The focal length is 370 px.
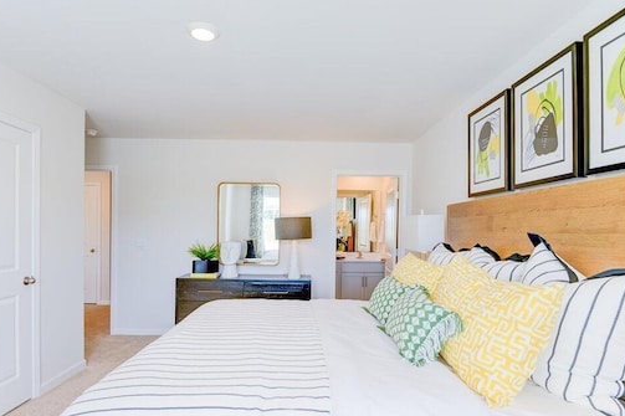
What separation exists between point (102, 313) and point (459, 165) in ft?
16.8

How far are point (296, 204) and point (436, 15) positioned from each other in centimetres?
284

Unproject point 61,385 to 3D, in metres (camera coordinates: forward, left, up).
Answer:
(2.84, 2.04, -1.44)

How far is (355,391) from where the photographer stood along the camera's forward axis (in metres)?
1.19

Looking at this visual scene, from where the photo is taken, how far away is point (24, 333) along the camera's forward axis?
253 cm

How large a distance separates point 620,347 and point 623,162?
0.75 meters

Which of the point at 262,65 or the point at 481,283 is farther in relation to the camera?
the point at 262,65

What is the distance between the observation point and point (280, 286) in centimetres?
379

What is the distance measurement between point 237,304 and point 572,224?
6.41 ft

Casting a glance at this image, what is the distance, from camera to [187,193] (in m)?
4.35

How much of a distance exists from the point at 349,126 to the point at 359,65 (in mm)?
1365

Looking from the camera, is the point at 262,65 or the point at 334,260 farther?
the point at 334,260

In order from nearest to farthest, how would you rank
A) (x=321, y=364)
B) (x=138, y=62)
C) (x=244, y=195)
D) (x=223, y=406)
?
(x=223, y=406) → (x=321, y=364) → (x=138, y=62) → (x=244, y=195)

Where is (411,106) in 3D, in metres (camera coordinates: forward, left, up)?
(3.16, -0.83, 0.85)

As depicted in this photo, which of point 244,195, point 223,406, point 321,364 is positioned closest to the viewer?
point 223,406

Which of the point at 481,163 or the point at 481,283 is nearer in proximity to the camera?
the point at 481,283

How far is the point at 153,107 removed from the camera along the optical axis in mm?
3196

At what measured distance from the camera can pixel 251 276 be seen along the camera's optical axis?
4241mm

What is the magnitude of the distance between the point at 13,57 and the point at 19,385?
222 centimetres

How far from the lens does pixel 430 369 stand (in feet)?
4.52

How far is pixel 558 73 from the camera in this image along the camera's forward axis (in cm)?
189

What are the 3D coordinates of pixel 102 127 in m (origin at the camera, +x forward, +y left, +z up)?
(3.81, 2.21, 0.84)

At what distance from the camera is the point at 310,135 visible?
4155 mm
